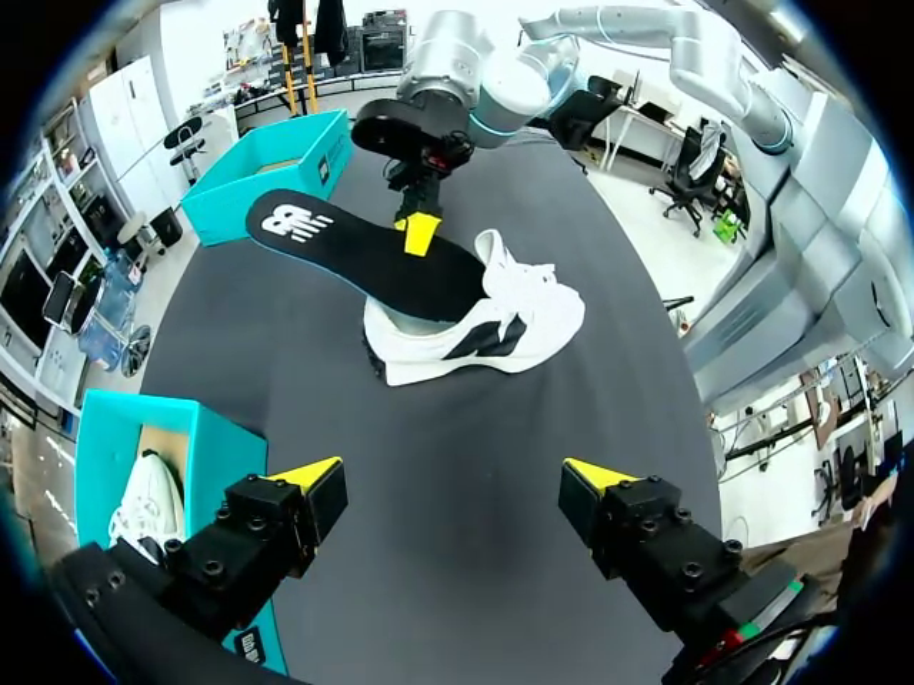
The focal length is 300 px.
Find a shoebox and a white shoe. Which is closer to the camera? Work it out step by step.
Shoebox: at (300, 139), depth ≈ 60.0 cm
White shoe: at (529, 317), depth ≈ 34.8 cm
Depths: 34.8 < 60.0
Closer to the camera: white shoe
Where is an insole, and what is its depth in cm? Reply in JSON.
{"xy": [436, 286], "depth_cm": 29.0}
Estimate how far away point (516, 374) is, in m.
0.384
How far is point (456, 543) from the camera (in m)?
0.281
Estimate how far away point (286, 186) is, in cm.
40.6
